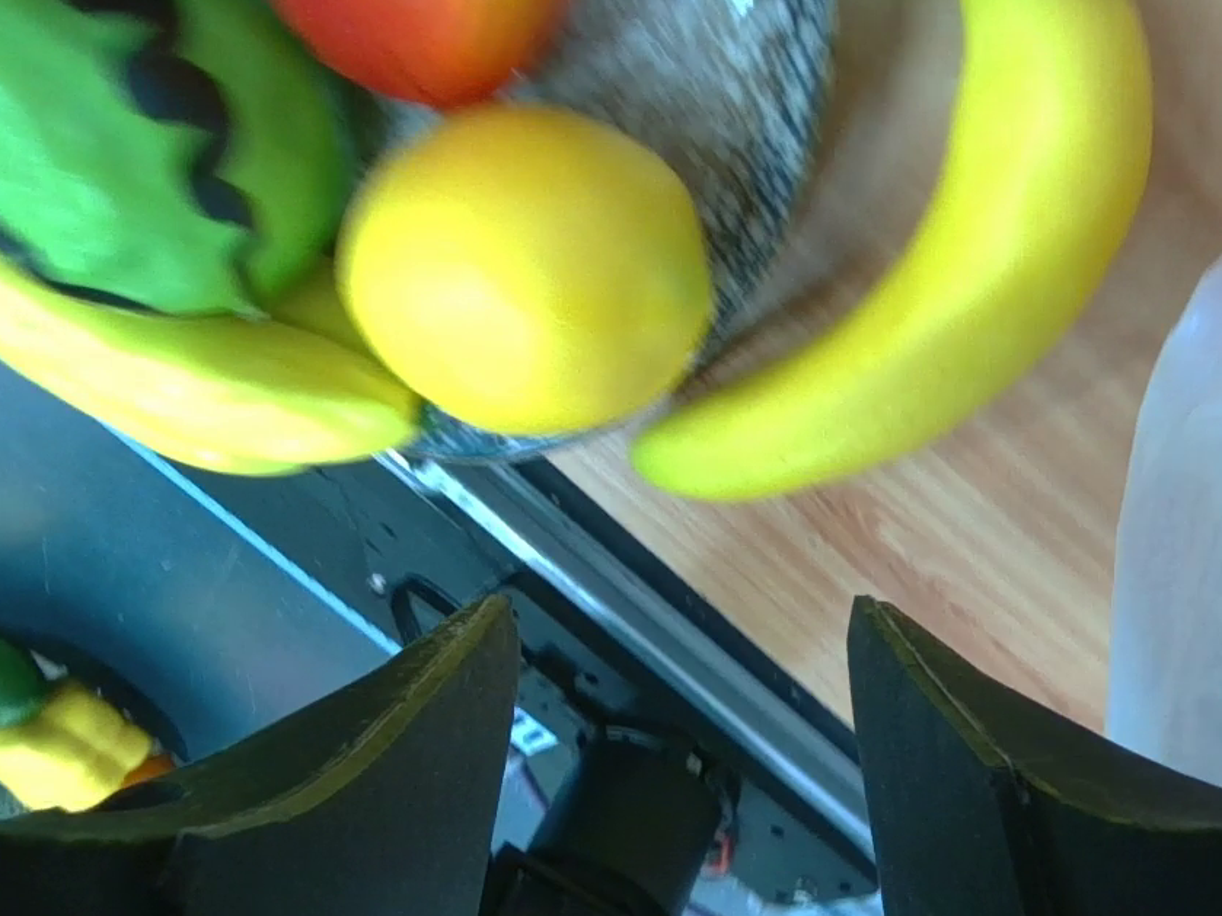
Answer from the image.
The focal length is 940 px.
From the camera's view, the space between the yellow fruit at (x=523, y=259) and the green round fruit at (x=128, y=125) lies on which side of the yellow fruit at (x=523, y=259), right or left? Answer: Left
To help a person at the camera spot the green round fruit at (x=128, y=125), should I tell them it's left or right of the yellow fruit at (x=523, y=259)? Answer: Left
